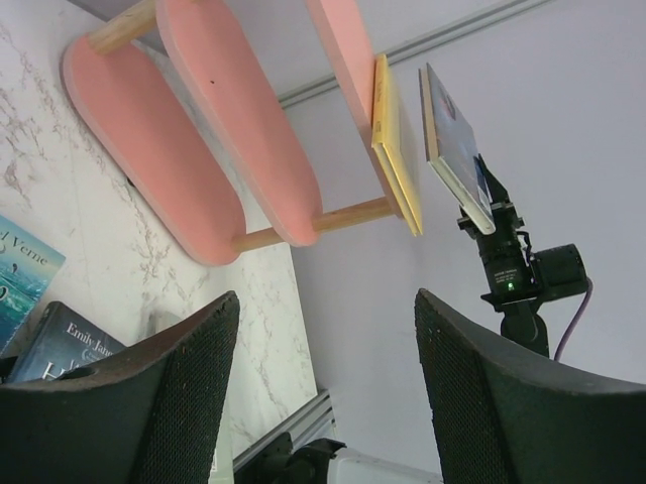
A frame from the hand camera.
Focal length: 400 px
Numbering the items starting from the image's right edge, which gets number 1, the teal book at pixel (x=30, y=262) or the yellow book at pixel (x=394, y=140)?
Answer: the yellow book
If the arm picks up the dark blue book at pixel (x=68, y=343) and sets it down on the yellow book at pixel (x=394, y=140), is its sideways motion in the image leftward?
Answer: no
From the wrist camera's view, if the gripper slides right, is it moving away from or toward the dark blue book at pixel (x=68, y=343)?
Answer: away from
Taking the teal book at pixel (x=30, y=262) as zero, is the gripper's sideways error toward the camera's left or right?
Answer: right
Printing this photo line by line beginning at the top, would the yellow book at pixel (x=394, y=140) start printing earlier than the dark blue book at pixel (x=68, y=343)?
Answer: yes
